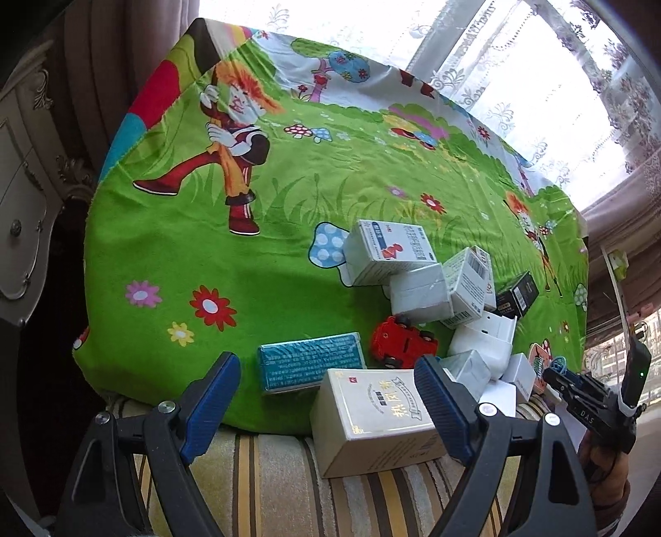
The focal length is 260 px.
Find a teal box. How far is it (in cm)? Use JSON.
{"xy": [310, 367], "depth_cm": 15.1}
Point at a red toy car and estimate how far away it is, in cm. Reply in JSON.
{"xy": [400, 340], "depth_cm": 17.6}
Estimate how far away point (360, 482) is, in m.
0.122
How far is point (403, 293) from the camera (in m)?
0.187
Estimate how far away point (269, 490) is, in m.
0.107
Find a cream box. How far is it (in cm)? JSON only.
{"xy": [372, 417], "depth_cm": 11.6}
